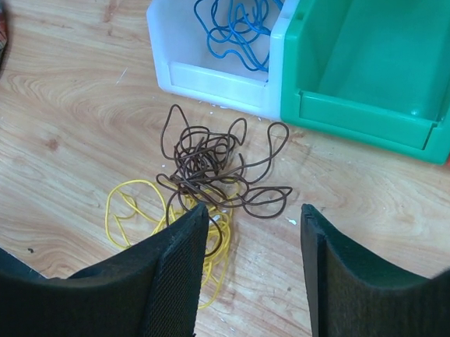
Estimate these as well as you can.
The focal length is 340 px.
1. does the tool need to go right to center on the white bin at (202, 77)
no
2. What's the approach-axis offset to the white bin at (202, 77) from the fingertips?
It's 0.154 m.
